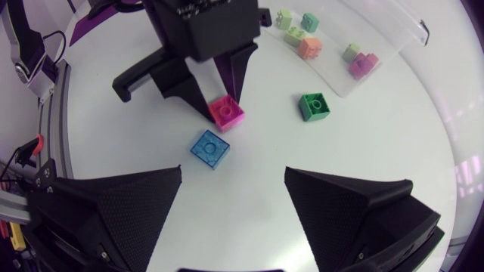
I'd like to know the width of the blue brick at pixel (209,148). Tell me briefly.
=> Something like 0.034 m.
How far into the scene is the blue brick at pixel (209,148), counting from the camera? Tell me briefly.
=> Somewhere near 0.183 m.
